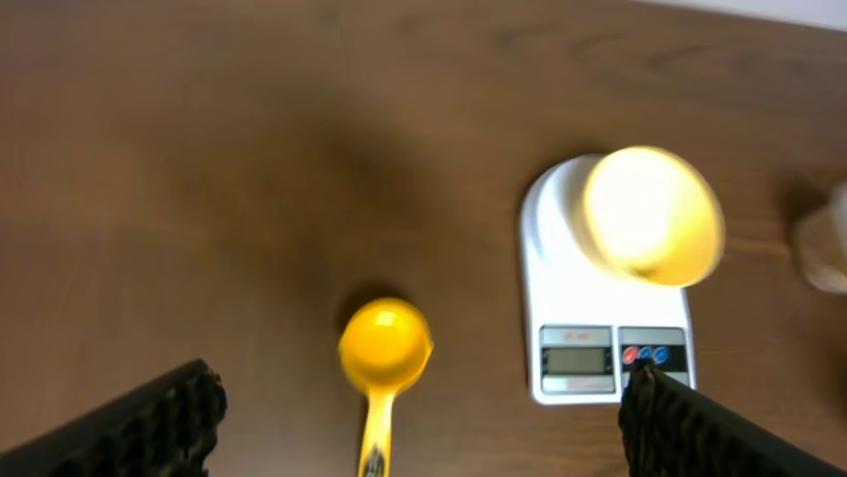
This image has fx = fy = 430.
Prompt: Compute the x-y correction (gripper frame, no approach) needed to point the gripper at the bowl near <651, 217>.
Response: Right 20.3cm, down 8.1cm.

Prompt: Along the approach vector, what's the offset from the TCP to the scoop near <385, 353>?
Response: About 18.6cm.

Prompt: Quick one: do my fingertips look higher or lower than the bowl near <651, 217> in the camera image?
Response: Lower.

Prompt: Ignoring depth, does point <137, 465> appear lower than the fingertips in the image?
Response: Yes.

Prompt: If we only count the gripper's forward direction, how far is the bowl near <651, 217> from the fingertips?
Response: About 28.5cm.

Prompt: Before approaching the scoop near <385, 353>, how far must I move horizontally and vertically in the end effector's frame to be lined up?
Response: Left 3.1cm, down 15.0cm.

